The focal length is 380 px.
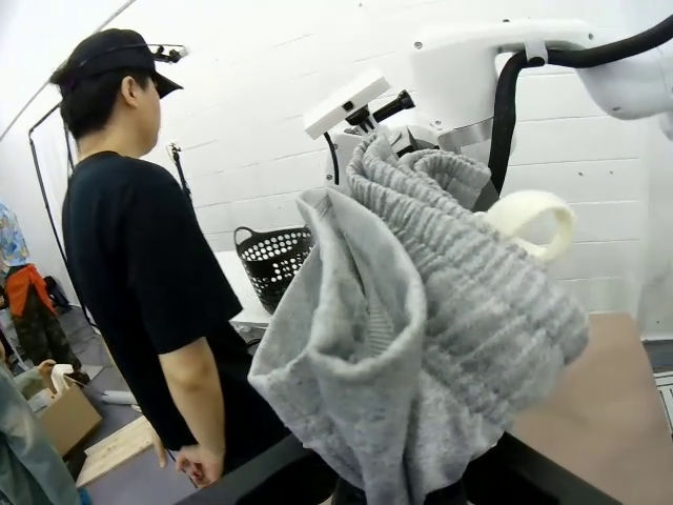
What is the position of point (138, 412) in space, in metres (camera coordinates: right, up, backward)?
(-1.249, -0.986, -2.050)

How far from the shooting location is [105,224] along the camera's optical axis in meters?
0.446

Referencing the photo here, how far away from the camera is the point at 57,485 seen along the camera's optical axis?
118.9 centimetres

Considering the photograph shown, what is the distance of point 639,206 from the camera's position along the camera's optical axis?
1.333m

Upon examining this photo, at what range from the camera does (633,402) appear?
47.2cm

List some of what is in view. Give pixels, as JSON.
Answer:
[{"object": "ribbed waistband", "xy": [443, 305]}]

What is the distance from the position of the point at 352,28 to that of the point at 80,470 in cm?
277.0

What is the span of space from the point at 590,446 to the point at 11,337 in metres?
3.990

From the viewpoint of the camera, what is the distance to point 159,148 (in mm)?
2195

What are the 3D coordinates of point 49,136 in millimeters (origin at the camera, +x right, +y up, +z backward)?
(-2523, 1070, -2567)

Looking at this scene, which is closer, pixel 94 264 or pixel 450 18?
pixel 94 264

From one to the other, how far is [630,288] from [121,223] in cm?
203.9

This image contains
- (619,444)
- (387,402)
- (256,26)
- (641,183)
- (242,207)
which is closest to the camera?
(387,402)

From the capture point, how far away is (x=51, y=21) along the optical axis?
2030mm

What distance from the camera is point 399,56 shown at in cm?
152.8

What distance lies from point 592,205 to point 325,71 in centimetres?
139.5

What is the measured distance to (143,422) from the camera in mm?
1951

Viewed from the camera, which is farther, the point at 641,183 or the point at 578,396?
the point at 641,183
